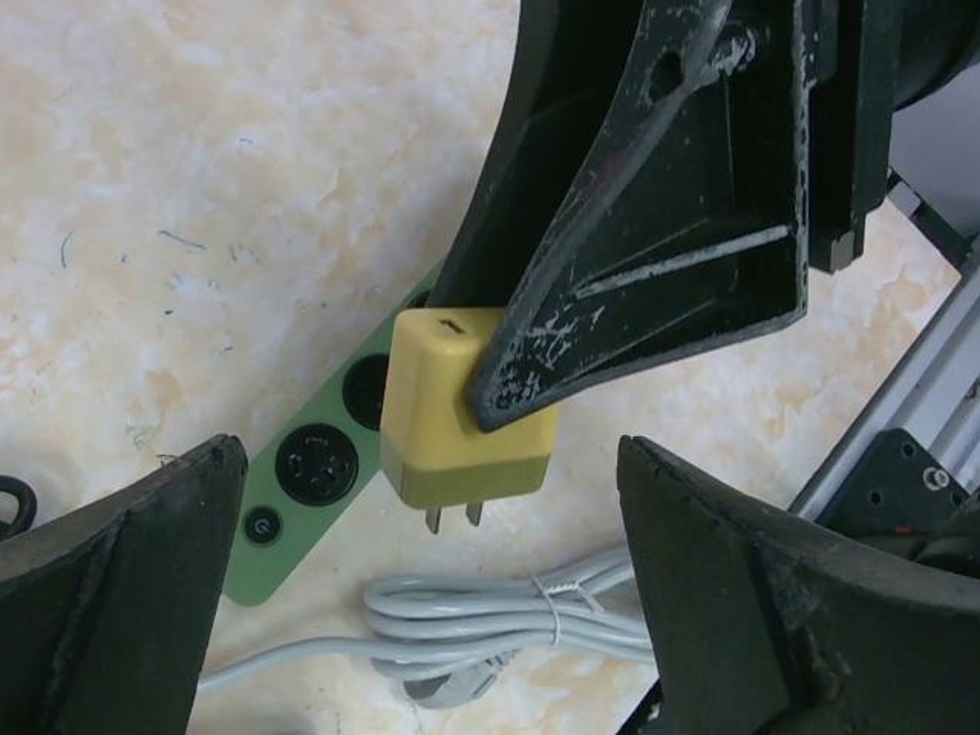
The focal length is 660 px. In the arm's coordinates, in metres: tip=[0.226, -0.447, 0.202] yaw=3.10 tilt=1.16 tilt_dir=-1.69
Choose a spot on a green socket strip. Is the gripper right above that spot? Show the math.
Green socket strip: pixel (311, 470)
Where the gripper would land: (422, 457)
Error right in the picture ≈ -0.024 m
Error up in the picture ≈ 0.015 m
Picture right, in the arm's axes = (cos(yaw), sin(yaw)) = (cos(3.10), sin(3.10)) = (-0.999, 0.042)
Picture up, in the arm's axes = (-sin(yaw), cos(yaw)) = (-0.042, -0.999)
Move = error right × picture right + error up × picture up = -0.024 × (-0.999, 0.042) + 0.015 × (-0.042, -0.999) = (0.023, -0.016) m
New position = tip + move = (0.226, -0.447) + (0.023, -0.016) = (0.249, -0.463) m
Distance to move = √(0.023² + (-0.016)²) = 0.028 m
Lined up (within 0.02 m)? 0.028 ≥ 0.02, so no
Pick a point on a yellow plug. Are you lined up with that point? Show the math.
Yellow plug: pixel (452, 466)
Where the gripper would land: (422, 457)
Error right in the picture ≈ 0.008 m
Error up in the picture ≈ -0.002 m
Picture right, in the arm's axes = (cos(yaw), sin(yaw)) = (cos(3.10), sin(3.10)) = (-0.999, 0.042)
Picture up, in the arm's axes = (-sin(yaw), cos(yaw)) = (-0.042, -0.999)
Move = error right × picture right + error up × picture up = 0.008 × (-0.999, 0.042) + (-0.002) × (-0.042, -0.999) = (-0.008, 0.002) m
New position = tip + move = (0.226, -0.447) + (-0.008, 0.002) = (0.218, -0.445) m
Distance to move = √((-0.008)² + 0.002²) = 0.008 m
Lined up (within 0.02 m)? 0.008 < 0.02, so yes
